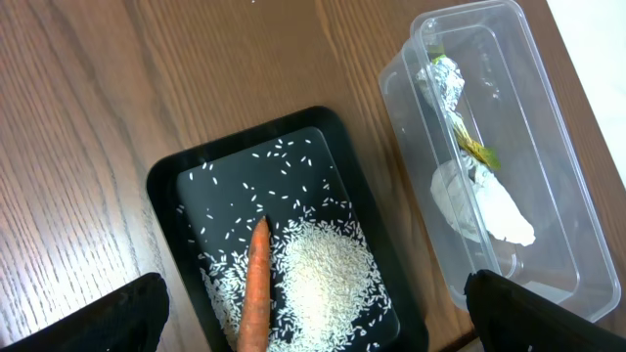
### Does reaching the carrot at <255, 318> mean moving the hand left or right?
Left.

### Range to the black tray at <220, 199>? Report lengths in inches.
12.1 in.

### how much do we shift the wrist sideways to center the fingers on the black tray at <220, 199>
Report lengths in inches.
3.6 in left.

### What is the remaining forward travel for the fingers to reach the carrot at <255, 318>? Report lengths in inches.
5.1 in.

